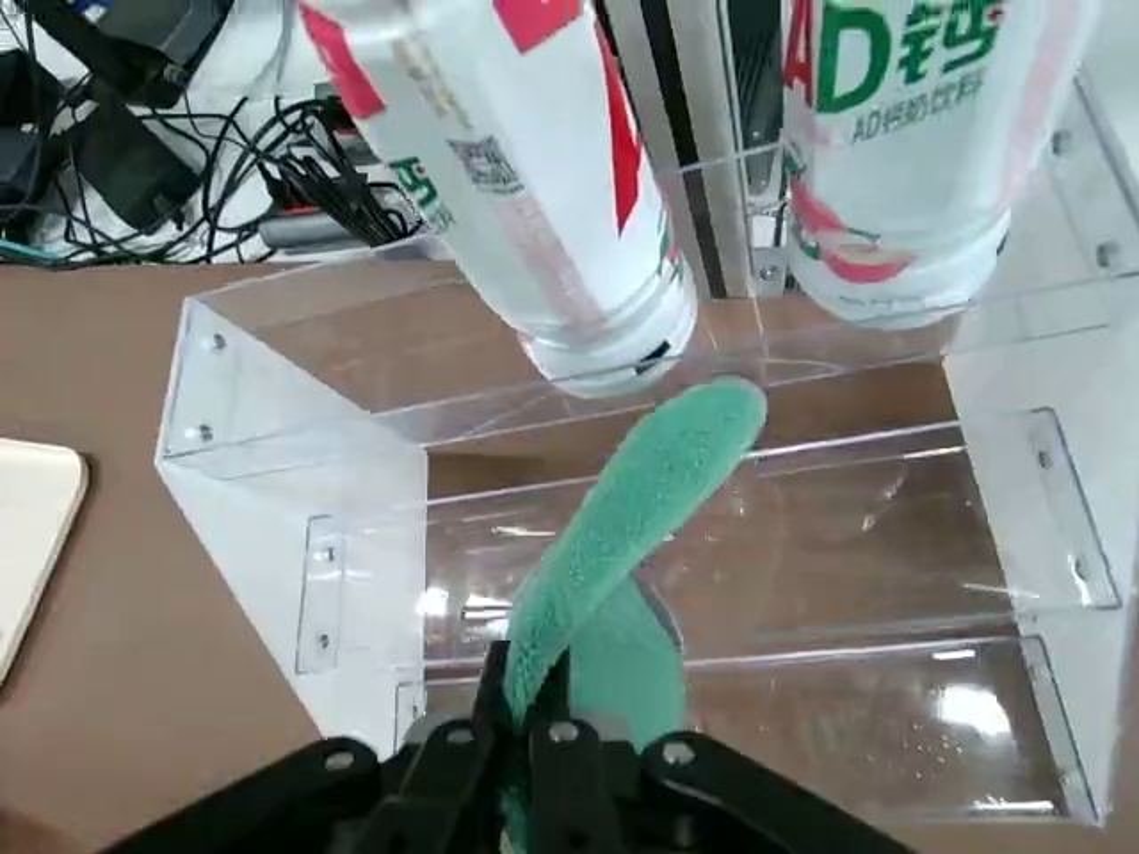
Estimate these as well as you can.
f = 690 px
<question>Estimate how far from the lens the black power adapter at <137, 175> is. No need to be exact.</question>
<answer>roughly 0.68 m</answer>
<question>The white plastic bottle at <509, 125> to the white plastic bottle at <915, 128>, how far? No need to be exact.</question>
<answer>roughly 0.09 m</answer>
